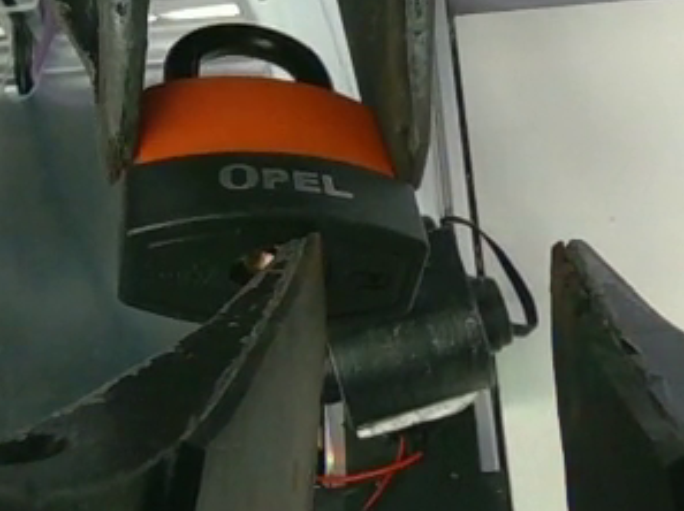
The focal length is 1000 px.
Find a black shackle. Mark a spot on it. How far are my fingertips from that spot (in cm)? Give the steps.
Where the fingertips would meet: pixel (440, 258), depth ~ 15.0 cm
Black shackle: pixel (229, 40), depth ~ 19.7 cm
Forward = object depth - fingertip depth = 19.7 - 15.0 = 4.7 cm
Right of the fingertips ~ -4.2 cm
Down from the fingertips ~ -3.8 cm
Total distance = sqrt(forward**2 + right**2 + down**2) = sqrt(4.7**2 + (-4.2)**2 + (-3.8)**2) = 7.4 cm
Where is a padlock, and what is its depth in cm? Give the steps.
Pixel: (263, 166)
Edges: (130, 171), (392, 171)
Size in pixels = 392 - 130 = 262 px
Physical size ~ 4.1 cm
Distance from the camera = focal length * physical size / size in pixels = 1000 * 4.1 / 262 = 15.6 cm
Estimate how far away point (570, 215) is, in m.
0.611
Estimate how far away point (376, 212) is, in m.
0.151
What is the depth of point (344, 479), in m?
0.506
